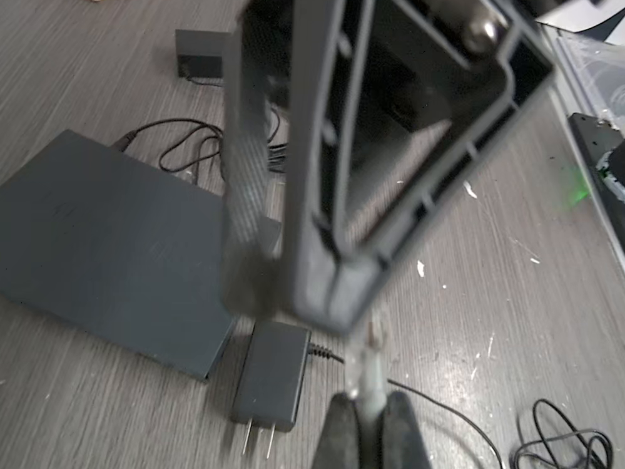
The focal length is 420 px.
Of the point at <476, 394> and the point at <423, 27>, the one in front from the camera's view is the point at <423, 27>.
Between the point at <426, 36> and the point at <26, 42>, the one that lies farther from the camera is the point at <26, 42>.
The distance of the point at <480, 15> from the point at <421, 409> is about 248 mm.
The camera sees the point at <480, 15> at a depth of 88 mm.
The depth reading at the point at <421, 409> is 281 mm.
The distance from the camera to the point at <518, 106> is 95 mm.
